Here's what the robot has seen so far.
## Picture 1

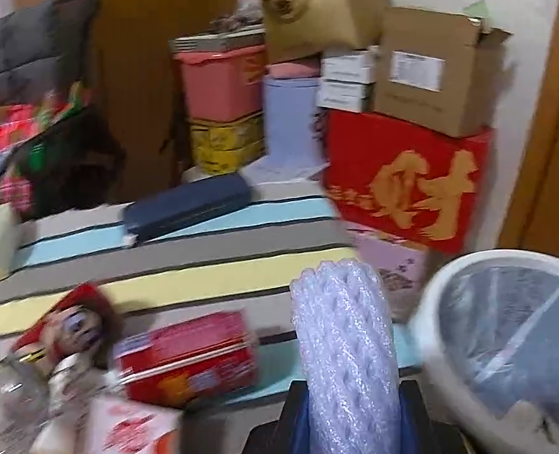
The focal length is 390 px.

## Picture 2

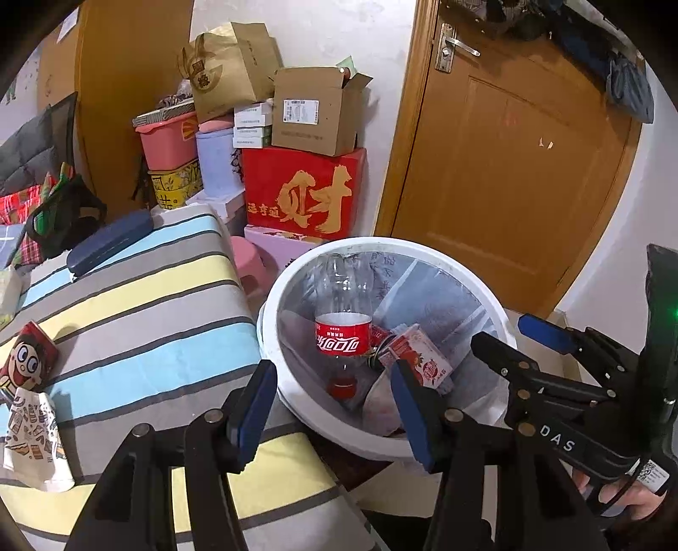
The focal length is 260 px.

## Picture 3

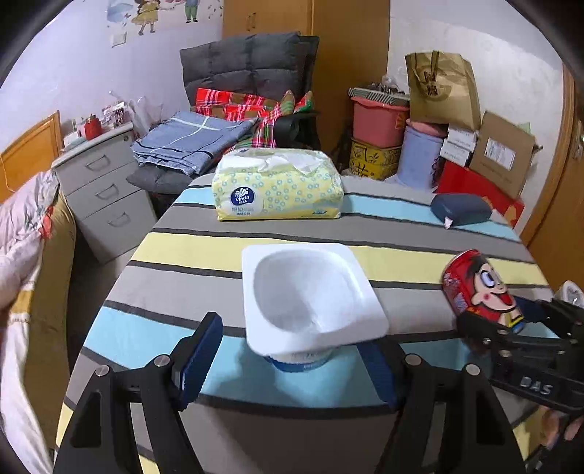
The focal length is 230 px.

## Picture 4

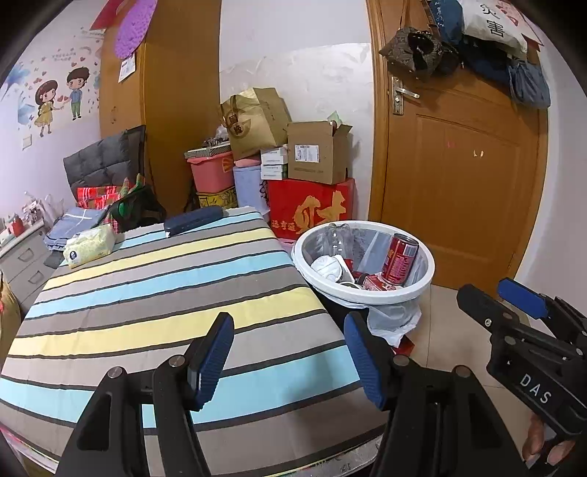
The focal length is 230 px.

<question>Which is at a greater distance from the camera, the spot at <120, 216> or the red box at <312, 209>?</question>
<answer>The red box at <312, 209></answer>
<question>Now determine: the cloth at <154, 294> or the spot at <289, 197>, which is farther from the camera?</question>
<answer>The spot at <289, 197></answer>
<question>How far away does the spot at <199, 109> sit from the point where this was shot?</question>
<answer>Approximately 1017 mm</answer>
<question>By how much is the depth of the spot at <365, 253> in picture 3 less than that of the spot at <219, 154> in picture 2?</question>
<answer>534 mm</answer>
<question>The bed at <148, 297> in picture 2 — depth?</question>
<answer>Approximately 213 mm</answer>
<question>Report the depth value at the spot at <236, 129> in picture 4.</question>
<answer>Approximately 901 mm</answer>
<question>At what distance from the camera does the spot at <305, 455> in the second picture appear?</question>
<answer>Approximately 142 mm</answer>
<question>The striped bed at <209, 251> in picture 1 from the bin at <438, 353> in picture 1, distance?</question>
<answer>Approximately 226 mm</answer>
